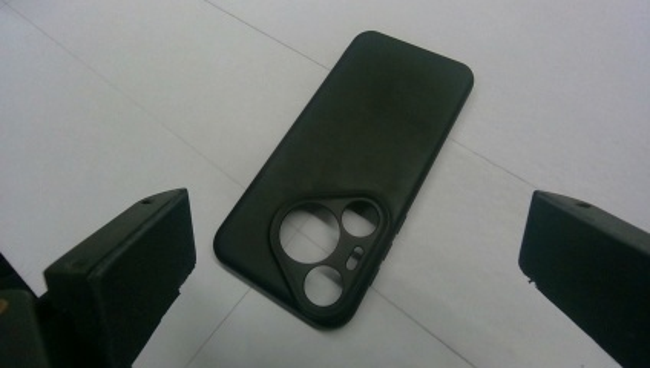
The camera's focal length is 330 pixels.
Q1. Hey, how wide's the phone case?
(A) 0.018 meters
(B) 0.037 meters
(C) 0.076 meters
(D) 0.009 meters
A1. C

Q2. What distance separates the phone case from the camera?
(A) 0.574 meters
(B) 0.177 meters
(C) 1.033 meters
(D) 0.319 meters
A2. B

